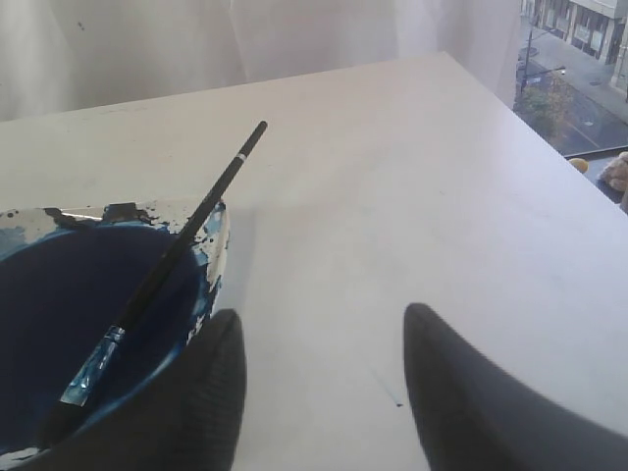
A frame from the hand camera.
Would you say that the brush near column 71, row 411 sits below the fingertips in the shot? Yes.
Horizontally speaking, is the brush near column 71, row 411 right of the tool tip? No
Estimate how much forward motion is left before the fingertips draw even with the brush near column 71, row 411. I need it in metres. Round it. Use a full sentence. Depth-wise, along the approach, the brush near column 71, row 411 lies in front of the fingers by 0.13 m.
